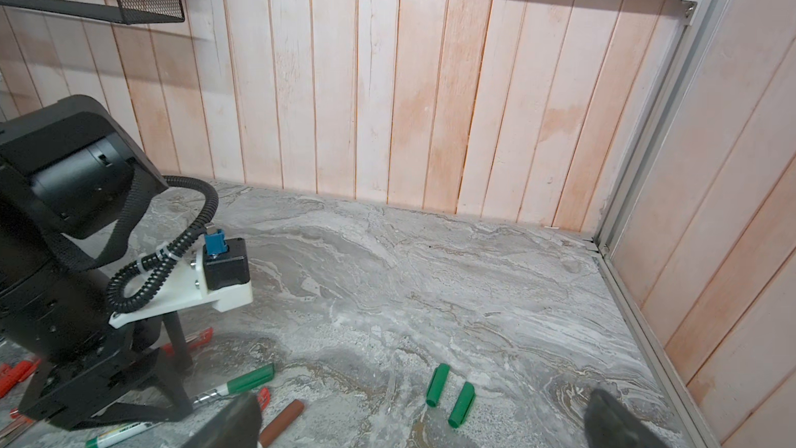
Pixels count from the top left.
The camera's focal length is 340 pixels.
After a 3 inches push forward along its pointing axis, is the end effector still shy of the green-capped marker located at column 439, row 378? Yep
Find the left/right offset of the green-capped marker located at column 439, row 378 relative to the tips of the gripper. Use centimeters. right: 1.3
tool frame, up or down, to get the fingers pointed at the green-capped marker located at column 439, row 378 down
